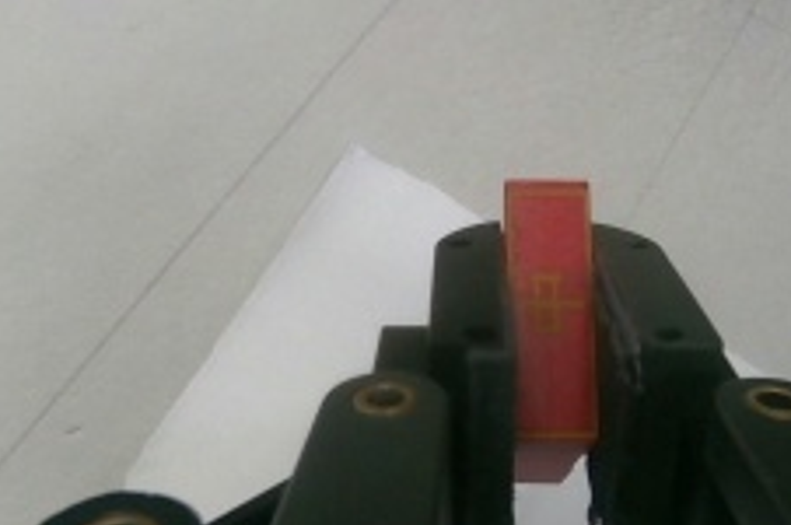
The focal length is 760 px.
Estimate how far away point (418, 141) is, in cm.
20.4
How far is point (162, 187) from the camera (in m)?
0.192
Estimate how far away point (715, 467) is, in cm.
7.9
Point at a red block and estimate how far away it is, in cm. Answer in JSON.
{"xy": [551, 267], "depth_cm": 10.6}
